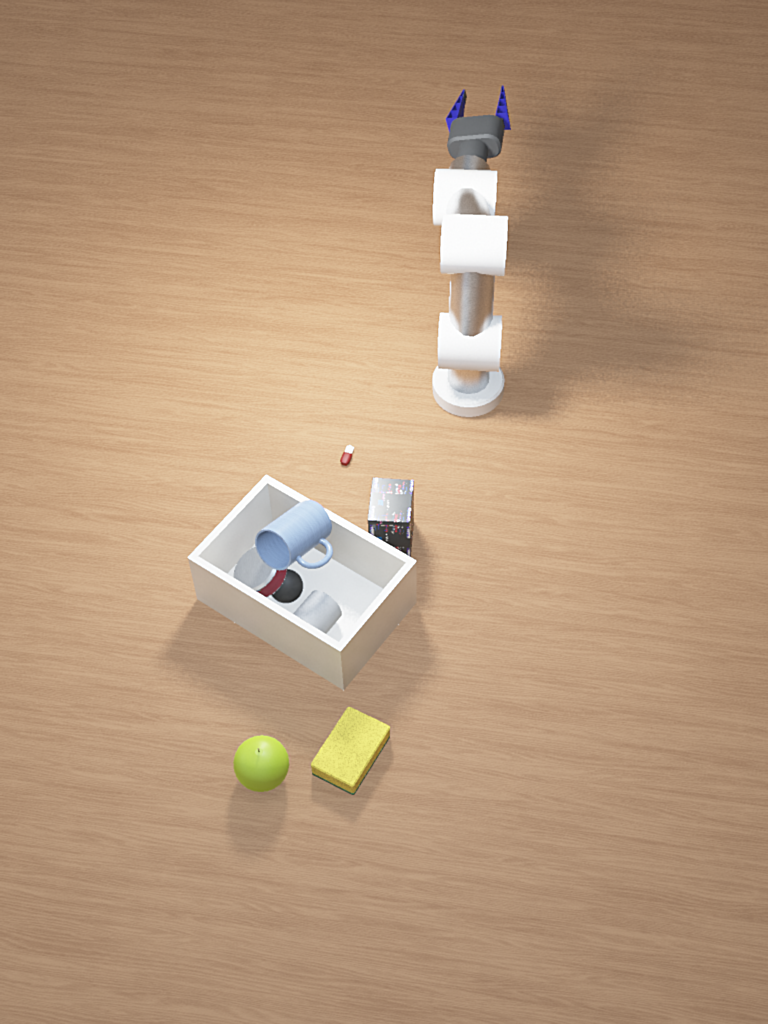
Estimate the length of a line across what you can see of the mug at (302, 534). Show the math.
True span: about 12.0 cm
Edge pixels: (256, 536), (330, 533)
Span in the image = sqrt((330 - 256)^2 + (536 - 533)^2) = 74 px
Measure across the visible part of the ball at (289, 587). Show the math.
True span: about 5.3 cm
Edge pixels: (281, 602), (298, 574)
Span in the image = sqrt((298 - 281)^2 + (602 - 574)^2) = 33 px
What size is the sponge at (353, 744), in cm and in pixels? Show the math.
True span: about 11.8 cm
Edge pixels: (330, 783), (370, 717)
Span in the image = sqrt((370 - 330)^2 + (783 - 717)^2) = 77 px
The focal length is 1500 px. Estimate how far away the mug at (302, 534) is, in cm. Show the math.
Depth = focal length * true span / span in the image = 1500 * 12.0 / 74 = 243.2 cm
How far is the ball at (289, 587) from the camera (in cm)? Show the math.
Depth = focal length * true span / span in the image = 1500 * 5.3 / 33 = 240.9 cm
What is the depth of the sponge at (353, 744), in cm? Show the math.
Depth = focal length * true span / span in the image = 1500 * 11.8 / 77 = 229.9 cm
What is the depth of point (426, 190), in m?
3.04
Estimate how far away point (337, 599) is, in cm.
245.4
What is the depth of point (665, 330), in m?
2.79
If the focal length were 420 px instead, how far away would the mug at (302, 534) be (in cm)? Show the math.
Depth = focal length * true span / span in the image = 420 * 12.0 / 74 = 68.1 cm
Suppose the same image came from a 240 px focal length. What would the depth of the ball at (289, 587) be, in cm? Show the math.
Depth = focal length * true span / span in the image = 240 * 5.3 / 33 = 38.5 cm
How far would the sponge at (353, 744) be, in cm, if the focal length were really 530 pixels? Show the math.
Depth = focal length * true span / span in the image = 530 * 11.8 / 77 = 81.2 cm
